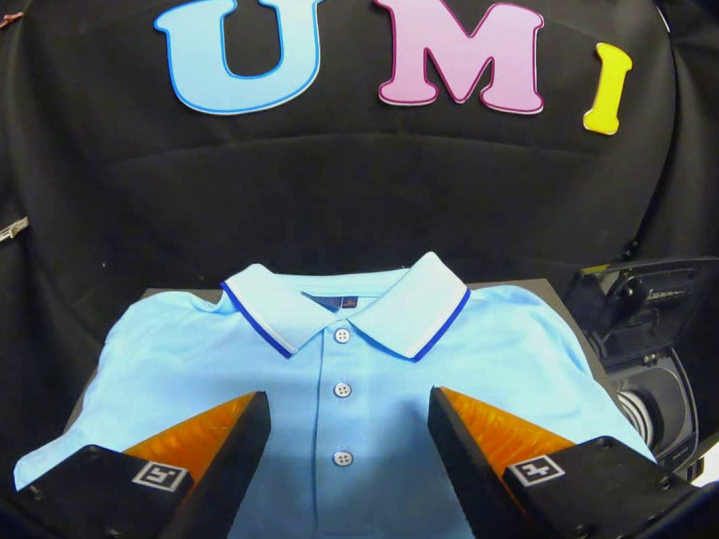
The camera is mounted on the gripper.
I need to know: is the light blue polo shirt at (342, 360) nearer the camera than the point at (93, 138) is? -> yes
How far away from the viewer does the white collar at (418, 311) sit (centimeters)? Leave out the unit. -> 21.3
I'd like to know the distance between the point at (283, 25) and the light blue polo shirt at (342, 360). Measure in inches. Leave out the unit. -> 23.5
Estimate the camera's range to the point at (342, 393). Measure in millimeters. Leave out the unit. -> 175
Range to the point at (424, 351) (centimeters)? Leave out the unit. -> 19.4
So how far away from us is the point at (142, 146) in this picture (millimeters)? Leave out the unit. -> 495
